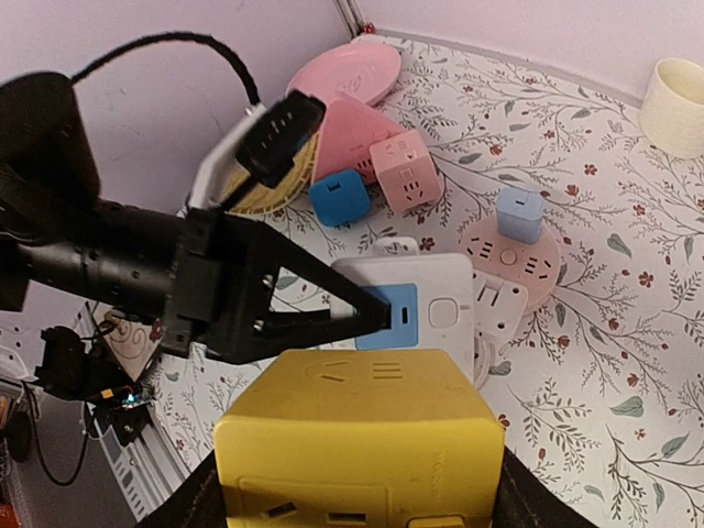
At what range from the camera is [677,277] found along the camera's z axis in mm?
276

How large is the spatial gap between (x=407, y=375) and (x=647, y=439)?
11.95 inches

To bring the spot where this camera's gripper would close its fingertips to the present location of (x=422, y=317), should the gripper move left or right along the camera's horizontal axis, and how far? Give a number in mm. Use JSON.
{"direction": "right", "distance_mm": 36}

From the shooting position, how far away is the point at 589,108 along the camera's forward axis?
396 mm

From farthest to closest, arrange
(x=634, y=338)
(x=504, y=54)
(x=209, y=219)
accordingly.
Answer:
(x=504, y=54)
(x=634, y=338)
(x=209, y=219)

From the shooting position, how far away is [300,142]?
0.636 ft

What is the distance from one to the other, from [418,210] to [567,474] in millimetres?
312

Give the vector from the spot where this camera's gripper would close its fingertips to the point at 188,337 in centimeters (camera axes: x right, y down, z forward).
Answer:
(-7.3, -2.0, 5.7)

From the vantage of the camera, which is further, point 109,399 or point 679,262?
point 109,399

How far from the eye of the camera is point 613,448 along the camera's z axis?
24.1 centimetres

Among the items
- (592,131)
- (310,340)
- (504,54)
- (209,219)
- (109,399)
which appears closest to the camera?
(209,219)

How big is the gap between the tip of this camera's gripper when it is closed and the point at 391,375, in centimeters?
2.5

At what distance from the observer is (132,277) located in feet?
0.537

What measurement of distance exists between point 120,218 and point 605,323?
15.07 inches

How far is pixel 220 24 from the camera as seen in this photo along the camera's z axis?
0.517 metres

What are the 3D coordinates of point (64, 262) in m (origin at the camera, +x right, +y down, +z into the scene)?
(-0.149, 0.000, 0.154)

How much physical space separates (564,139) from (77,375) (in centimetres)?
68.1

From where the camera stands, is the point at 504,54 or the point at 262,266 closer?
the point at 262,266

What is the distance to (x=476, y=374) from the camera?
0.317 metres

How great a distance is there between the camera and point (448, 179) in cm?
42.3

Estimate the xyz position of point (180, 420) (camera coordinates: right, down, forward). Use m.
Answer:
(-0.214, 0.196, 0.403)

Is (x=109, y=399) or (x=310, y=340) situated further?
(x=109, y=399)

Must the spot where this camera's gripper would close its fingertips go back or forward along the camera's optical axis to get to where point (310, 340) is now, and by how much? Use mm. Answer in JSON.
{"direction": "forward", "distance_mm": 87}

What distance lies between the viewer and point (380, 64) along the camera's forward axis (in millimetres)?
550

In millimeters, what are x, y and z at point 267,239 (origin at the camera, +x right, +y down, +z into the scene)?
(-39, -10, 167)

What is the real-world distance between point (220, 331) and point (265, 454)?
107 mm

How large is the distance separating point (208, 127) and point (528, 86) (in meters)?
0.529
